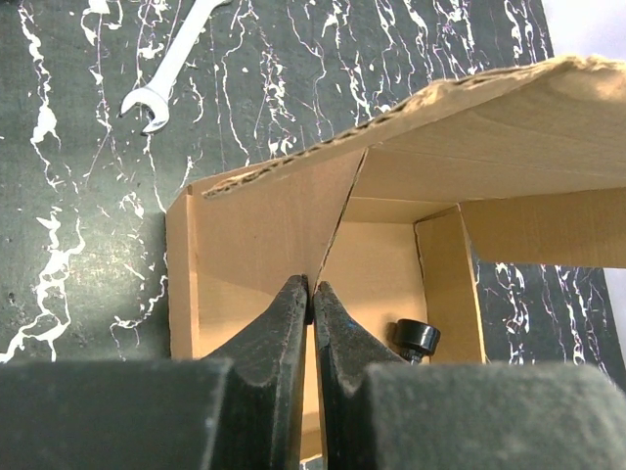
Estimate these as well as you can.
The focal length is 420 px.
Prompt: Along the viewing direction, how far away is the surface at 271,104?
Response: Somewhere near 38.9 centimeters.

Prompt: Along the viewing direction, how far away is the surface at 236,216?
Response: Somewhere near 20.3 centimeters.

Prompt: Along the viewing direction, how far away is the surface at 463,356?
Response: Somewhere near 39.7 centimeters.

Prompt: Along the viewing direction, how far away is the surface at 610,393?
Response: Somewhere near 3.2 centimeters.

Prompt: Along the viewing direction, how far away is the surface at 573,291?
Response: Somewhere near 58.8 centimeters.

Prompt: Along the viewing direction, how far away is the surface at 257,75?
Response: Somewhere near 38.7 centimeters.

